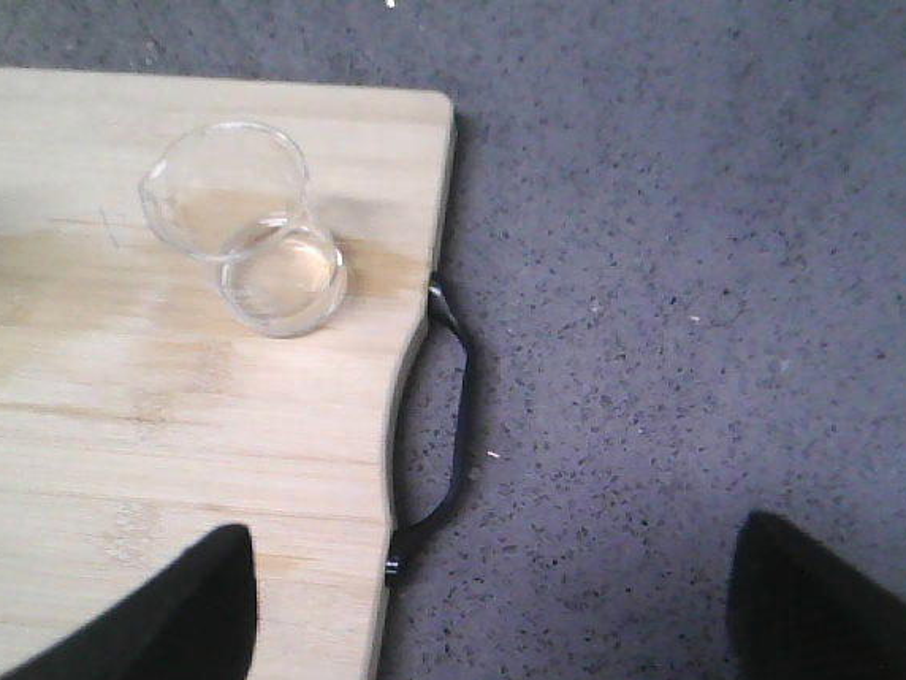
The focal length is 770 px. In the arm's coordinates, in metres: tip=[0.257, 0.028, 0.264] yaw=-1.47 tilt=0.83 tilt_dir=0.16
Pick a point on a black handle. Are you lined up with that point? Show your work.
Black handle: at (407, 538)
Going straight down, the gripper lands at: (540, 668)
Offset right in the image ≈ -0.040 m
Offset up in the image ≈ 0.039 m
Image right, in the arm's axes = (cos(yaw), sin(yaw)) = (cos(-1.47), sin(-1.47)) = (0.101, -0.995)
Image up, in the arm's axes = (-sin(yaw), cos(yaw)) = (0.995, 0.101)
Move = offset right * image right + offset up * image up = -0.040 * (0.101, -0.995) + 0.039 * (0.995, 0.101) = (0.035, 0.044) m
Target = tip + move = (0.257, 0.028) + (0.035, 0.044) = (0.292, 0.072) m
Distance to move = sqrt(0.035^2 + 0.044^2) = 0.056 m
Lined up (within 0.02 m)? 0.056 >= 0.02, so no
